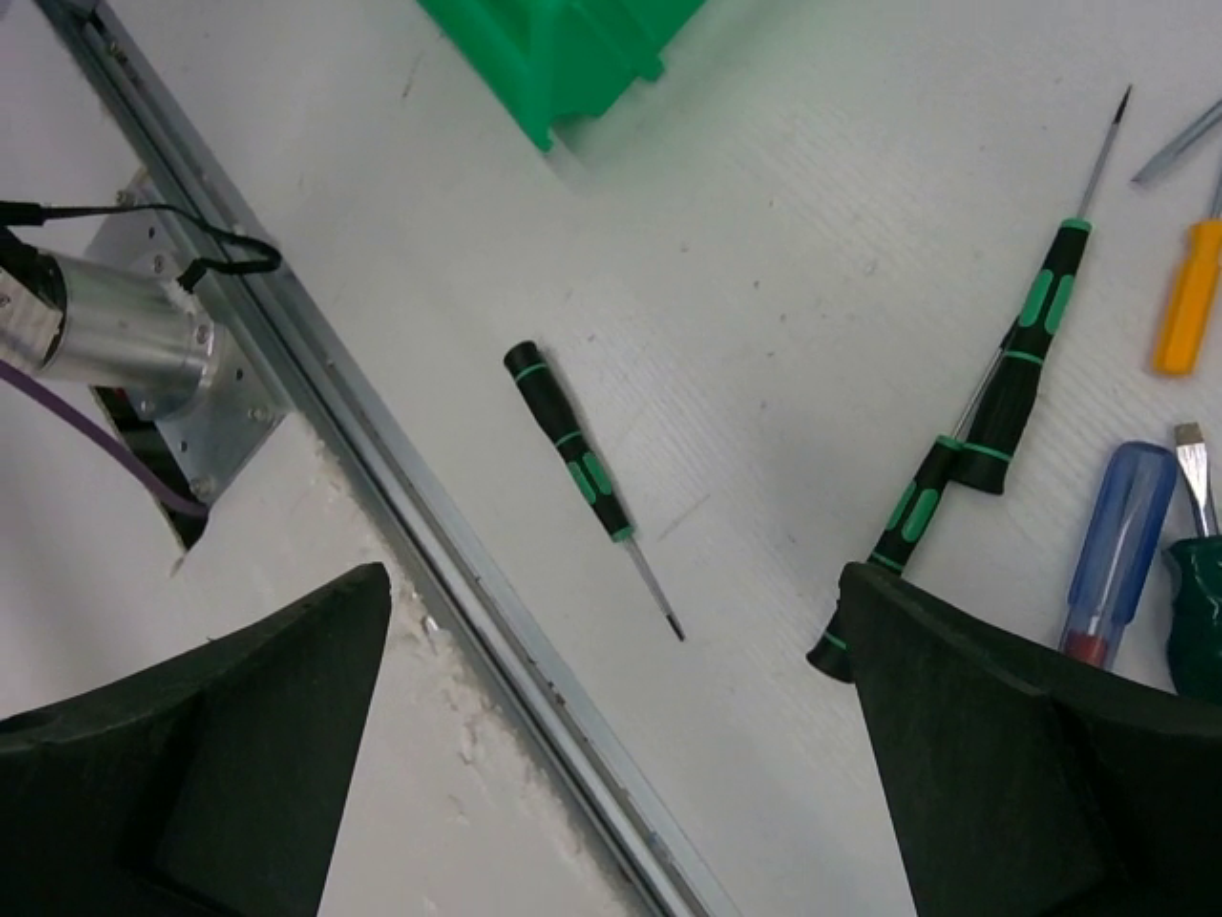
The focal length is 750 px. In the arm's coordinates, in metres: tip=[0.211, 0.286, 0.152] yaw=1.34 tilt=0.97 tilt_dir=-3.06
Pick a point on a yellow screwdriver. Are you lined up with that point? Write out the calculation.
Yellow screwdriver: at (1180, 335)
Going straight down, the gripper lands at: (786, 544)
Gap right in the image ≈ 0.131 m
Gap up in the image ≈ 0.068 m
Image right, in the arm's axes = (cos(yaw), sin(yaw)) = (cos(1.34), sin(1.34)) = (0.229, 0.973)
Image up, in the arm's axes = (-sin(yaw), cos(yaw)) = (-0.973, 0.229)
Move = gap right × image right + gap up × image up = 0.131 × (0.229, 0.973) + 0.068 × (-0.973, 0.229) = (-0.036, 0.143) m
Target = tip + move = (0.211, 0.286) + (-0.036, 0.143) = (0.175, 0.429) m
Distance to move = √((-0.036)² + 0.143²) = 0.147 m
Lined up (within 0.02 m)? 0.147 ≥ 0.02, so no
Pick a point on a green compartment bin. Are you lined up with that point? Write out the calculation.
Green compartment bin: at (558, 58)
Going straight down, the gripper lands at: (786, 544)
Gap right in the image ≈ -0.068 m
Gap up in the image ≈ 0.185 m
Image right, in the arm's axes = (cos(yaw), sin(yaw)) = (cos(1.34), sin(1.34)) = (0.229, 0.973)
Image up, in the arm's axes = (-sin(yaw), cos(yaw)) = (-0.973, 0.229)
Move = gap right × image right + gap up × image up = -0.068 × (0.229, 0.973) + 0.185 × (-0.973, 0.229) = (-0.196, -0.024) m
Target = tip + move = (0.211, 0.286) + (-0.196, -0.024) = (0.015, 0.262) m
Distance to move = √((-0.196)² + (-0.024)²) = 0.197 m
Lined up (within 0.02 m)? 0.197 ≥ 0.02, so no
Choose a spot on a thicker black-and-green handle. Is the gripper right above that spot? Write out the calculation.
Thicker black-and-green handle: at (527, 367)
Going straight down, the gripper lands at: (786, 544)
Gap right in the image ≈ -0.111 m
Gap up in the image ≈ 0.079 m
Image right, in the arm's axes = (cos(yaw), sin(yaw)) = (cos(1.34), sin(1.34)) = (0.229, 0.973)
Image up, in the arm's axes = (-sin(yaw), cos(yaw)) = (-0.973, 0.229)
Move = gap right × image right + gap up × image up = -0.111 × (0.229, 0.973) + 0.079 × (-0.973, 0.229) = (-0.102, -0.090) m
Target = tip + move = (0.211, 0.286) + (-0.102, -0.090) = (0.109, 0.196) m
Distance to move = √((-0.102)² + (-0.090)²) = 0.136 m
Lined up (within 0.02 m)? 0.136 ≥ 0.02, so no
